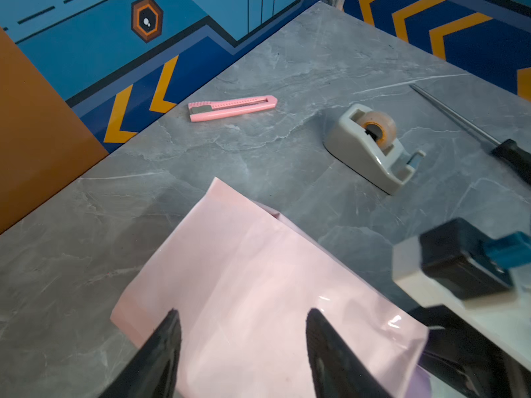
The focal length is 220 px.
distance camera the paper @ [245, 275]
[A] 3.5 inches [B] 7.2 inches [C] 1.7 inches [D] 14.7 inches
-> [B] 7.2 inches
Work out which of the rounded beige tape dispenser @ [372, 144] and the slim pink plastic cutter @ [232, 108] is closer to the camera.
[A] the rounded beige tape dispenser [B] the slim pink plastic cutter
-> [A] the rounded beige tape dispenser
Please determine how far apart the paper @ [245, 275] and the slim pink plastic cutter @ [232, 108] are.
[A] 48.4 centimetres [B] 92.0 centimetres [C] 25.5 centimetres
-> [C] 25.5 centimetres
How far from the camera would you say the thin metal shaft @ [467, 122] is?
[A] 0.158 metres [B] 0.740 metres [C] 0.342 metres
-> [C] 0.342 metres
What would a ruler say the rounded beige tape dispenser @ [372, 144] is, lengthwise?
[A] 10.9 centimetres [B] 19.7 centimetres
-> [A] 10.9 centimetres
